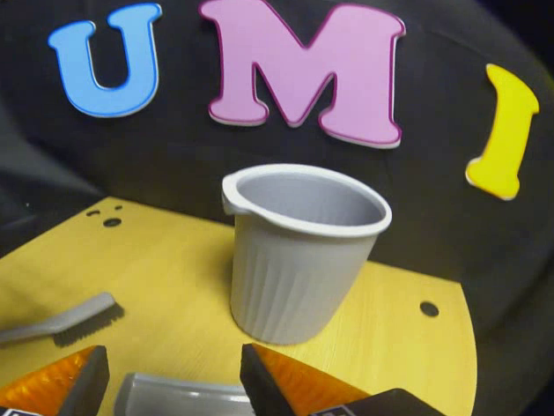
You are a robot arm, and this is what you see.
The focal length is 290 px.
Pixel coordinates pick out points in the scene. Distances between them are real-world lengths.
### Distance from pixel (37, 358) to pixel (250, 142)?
24.0 in

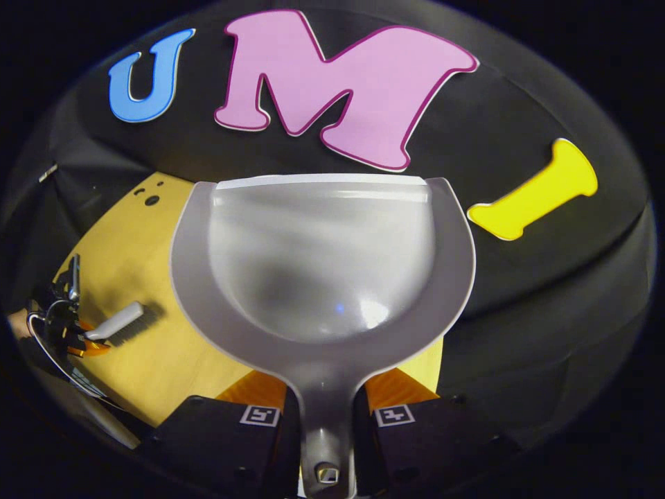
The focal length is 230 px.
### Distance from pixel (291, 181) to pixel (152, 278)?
18.5 in

